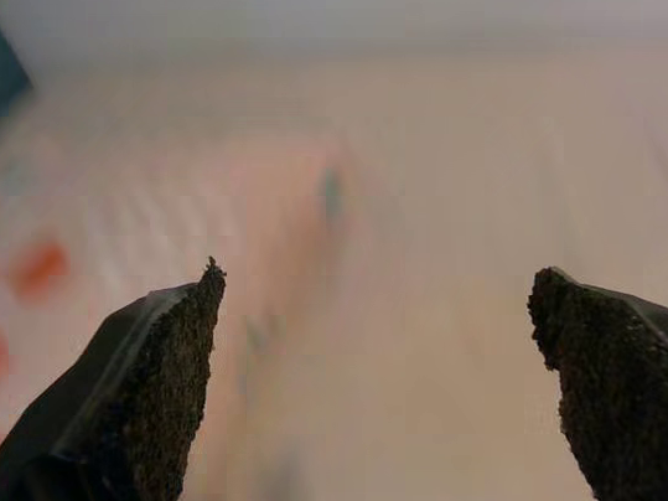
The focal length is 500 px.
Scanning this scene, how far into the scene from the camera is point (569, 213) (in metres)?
0.553

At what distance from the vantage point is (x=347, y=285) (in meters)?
0.502

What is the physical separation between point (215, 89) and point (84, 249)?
0.506 metres

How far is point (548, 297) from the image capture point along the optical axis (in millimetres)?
104

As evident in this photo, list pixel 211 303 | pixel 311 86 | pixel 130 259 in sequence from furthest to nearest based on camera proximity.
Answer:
pixel 311 86 > pixel 130 259 > pixel 211 303

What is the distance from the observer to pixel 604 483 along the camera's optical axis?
81mm

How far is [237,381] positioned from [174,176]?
0.183m

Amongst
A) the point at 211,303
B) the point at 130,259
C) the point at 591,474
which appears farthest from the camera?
the point at 130,259

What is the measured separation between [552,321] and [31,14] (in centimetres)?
94.8

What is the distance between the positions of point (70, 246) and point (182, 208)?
86 mm

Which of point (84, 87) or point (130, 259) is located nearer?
point (130, 259)

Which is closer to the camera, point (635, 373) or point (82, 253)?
point (635, 373)

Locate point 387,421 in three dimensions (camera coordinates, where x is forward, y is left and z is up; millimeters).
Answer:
(406, -43, -137)

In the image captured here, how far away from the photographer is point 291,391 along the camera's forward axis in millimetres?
429

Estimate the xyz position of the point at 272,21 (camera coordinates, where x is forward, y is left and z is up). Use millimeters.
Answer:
(790, 98, 360)

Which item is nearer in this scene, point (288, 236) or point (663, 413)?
point (663, 413)

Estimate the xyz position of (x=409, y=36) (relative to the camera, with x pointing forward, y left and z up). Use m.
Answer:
(0.804, -0.120, 0.341)

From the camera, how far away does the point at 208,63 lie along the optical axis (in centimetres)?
83.2

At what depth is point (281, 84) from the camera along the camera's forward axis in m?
0.800

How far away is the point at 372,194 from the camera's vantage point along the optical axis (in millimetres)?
591

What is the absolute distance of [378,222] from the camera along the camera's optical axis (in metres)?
0.558

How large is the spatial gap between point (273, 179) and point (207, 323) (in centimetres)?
34.5

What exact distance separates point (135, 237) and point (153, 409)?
325 millimetres
